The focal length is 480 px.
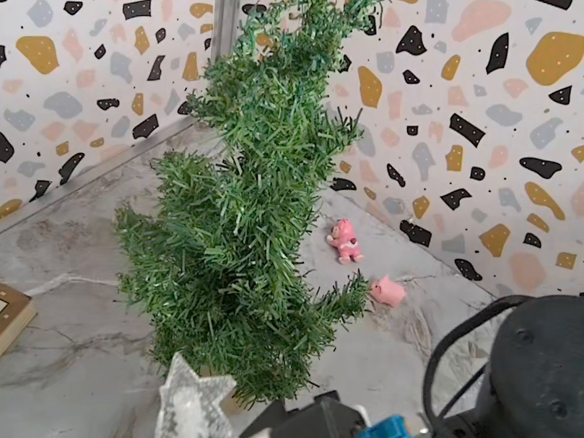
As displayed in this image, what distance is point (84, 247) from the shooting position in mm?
644

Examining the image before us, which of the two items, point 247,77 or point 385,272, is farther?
point 385,272

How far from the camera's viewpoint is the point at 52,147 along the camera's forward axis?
690 millimetres

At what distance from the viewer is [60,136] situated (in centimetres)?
69.2

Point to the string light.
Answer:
(190, 426)

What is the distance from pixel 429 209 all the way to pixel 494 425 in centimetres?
62.8

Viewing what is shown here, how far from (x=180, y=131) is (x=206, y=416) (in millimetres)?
693

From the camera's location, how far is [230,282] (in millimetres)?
365

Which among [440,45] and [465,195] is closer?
[440,45]

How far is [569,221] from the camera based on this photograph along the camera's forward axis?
68.0 cm

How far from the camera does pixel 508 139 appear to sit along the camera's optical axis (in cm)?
68.1

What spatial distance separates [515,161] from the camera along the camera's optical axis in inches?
27.14

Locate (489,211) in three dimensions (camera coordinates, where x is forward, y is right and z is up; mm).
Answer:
(742, 294, 10)

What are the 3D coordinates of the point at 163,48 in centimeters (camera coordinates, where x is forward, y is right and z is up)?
(77.3, -20.7, 25.3)

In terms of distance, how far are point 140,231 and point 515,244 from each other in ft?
1.906

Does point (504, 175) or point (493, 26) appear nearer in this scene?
point (493, 26)

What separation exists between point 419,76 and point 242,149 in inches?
18.82

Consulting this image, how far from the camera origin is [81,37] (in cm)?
64.0
